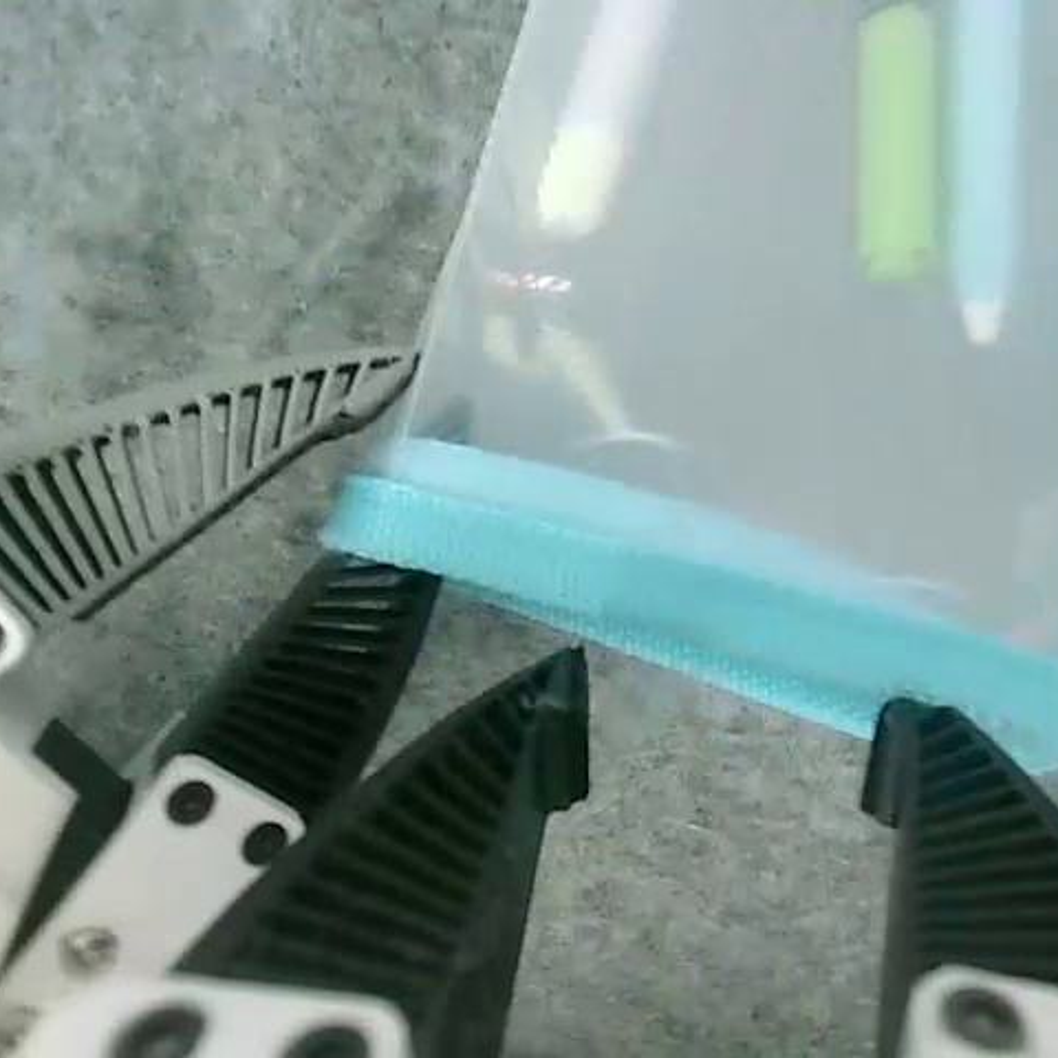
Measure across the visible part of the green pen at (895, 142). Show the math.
True size: about 1.7 cm
Opposite edges: (858, 142), (937, 142)
Size in the image = 937 - 858 = 79 px
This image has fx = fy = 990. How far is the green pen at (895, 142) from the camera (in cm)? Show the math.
Depth = focal length * true size / size in the image = 990 * 1.7 / 79 = 21.3 cm
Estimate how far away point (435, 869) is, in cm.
9.4
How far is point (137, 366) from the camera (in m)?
0.23
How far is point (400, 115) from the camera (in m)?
0.21
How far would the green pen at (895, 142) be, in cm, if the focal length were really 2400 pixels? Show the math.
Depth = focal length * true size / size in the image = 2400 * 1.7 / 79 = 51.6 cm
